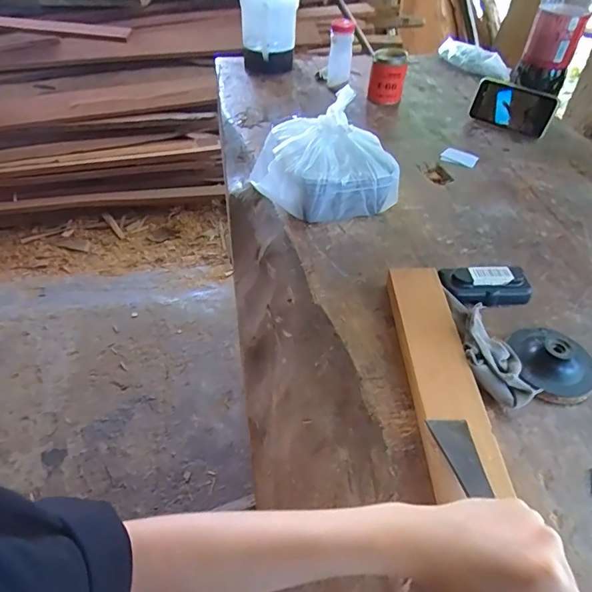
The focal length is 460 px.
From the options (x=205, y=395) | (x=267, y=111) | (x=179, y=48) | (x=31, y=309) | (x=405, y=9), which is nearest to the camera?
(x=267, y=111)

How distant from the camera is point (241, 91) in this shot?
2.991 ft

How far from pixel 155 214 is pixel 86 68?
2.105 feet

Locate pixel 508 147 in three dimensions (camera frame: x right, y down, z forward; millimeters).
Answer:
(360, -252, 774)

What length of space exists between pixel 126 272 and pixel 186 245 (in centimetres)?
23.7

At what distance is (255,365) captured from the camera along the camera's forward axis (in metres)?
0.62

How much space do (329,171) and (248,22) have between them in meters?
0.55

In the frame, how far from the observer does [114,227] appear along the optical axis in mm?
1752

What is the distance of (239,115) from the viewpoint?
84.7 cm

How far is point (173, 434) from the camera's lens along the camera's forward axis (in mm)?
1172

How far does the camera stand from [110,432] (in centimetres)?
117.9

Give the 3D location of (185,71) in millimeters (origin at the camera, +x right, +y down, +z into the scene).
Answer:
(-429, -874, 1774)

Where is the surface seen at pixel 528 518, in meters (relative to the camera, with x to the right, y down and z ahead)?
(0.140, 0.134, 0.276)

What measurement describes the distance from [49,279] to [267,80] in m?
1.15

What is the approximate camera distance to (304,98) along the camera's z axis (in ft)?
2.97

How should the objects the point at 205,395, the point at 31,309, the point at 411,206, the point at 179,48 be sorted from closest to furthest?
the point at 411,206, the point at 205,395, the point at 31,309, the point at 179,48

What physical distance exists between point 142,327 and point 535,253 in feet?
3.73

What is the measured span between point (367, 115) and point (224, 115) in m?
0.27

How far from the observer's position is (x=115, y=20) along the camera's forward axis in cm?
175.8

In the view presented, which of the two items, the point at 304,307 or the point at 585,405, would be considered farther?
the point at 304,307

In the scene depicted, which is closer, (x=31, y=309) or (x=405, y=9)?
(x=31, y=309)

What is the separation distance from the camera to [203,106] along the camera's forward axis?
1742mm
